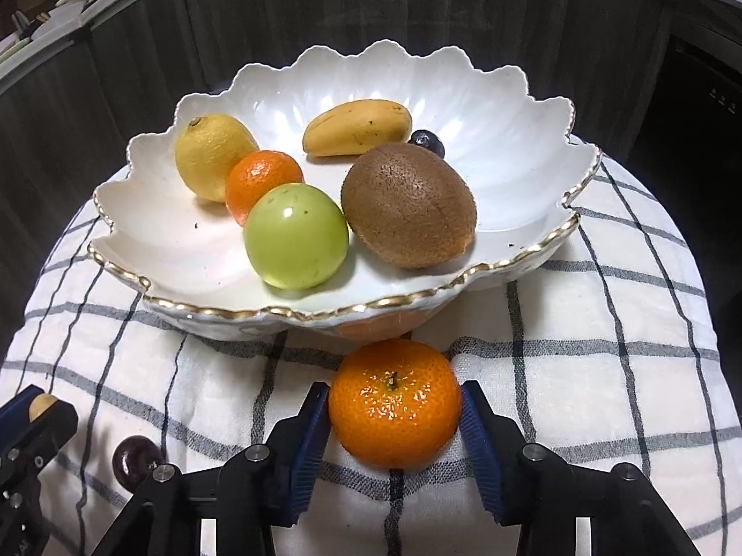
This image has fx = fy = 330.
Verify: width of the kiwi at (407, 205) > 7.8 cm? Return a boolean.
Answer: false
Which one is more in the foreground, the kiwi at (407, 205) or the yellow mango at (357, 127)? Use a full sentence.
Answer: Comparing how far the kiwi at (407, 205) and the yellow mango at (357, 127) are from the camera, the nearer is the kiwi.
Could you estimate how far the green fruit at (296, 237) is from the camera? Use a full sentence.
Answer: The green fruit at (296, 237) appears at a camera distance of 0.131 m.
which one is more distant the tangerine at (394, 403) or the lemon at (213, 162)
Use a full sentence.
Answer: In this photo, of the tangerine at (394, 403) and the lemon at (213, 162), the more distant one is the lemon.
